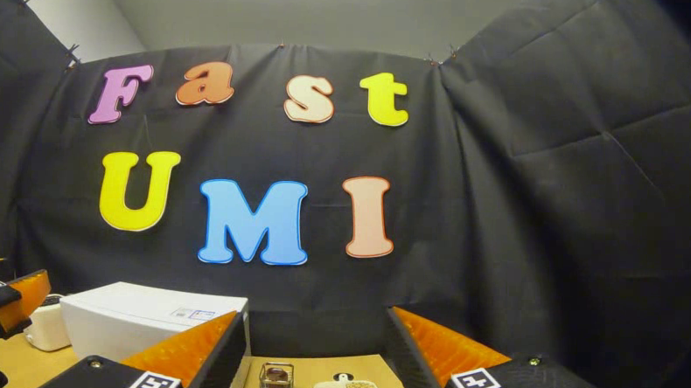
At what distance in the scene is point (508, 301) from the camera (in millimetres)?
729

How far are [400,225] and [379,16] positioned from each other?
7.323 ft

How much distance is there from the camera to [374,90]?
1.091 metres

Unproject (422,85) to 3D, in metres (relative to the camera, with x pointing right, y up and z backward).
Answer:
(0.359, 0.552, -1.149)

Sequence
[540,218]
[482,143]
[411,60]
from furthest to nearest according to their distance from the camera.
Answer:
1. [411,60]
2. [482,143]
3. [540,218]

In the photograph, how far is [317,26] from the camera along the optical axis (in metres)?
2.173

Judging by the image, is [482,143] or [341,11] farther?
[341,11]

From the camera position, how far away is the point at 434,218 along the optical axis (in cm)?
96.9

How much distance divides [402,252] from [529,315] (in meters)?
0.506

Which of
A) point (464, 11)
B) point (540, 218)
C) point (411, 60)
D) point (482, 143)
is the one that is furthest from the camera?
point (464, 11)

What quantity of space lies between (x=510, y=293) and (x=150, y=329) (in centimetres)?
96.6

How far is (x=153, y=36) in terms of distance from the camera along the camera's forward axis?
185.9 cm

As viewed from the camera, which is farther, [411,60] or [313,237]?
[411,60]

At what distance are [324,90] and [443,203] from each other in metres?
0.668

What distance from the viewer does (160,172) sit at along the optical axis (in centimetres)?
80.9

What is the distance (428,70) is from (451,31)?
5.446ft

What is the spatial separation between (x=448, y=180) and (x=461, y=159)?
4.90 inches

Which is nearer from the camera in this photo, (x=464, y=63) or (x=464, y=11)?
(x=464, y=63)

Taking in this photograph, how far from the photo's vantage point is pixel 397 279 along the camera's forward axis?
0.886 metres

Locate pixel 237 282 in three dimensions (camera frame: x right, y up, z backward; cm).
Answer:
(-33.1, -31.6, -78.8)

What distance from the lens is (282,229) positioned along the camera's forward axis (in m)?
0.867

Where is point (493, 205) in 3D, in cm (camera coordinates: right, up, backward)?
(51.3, -4.4, -87.3)

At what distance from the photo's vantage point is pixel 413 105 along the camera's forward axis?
3.624ft
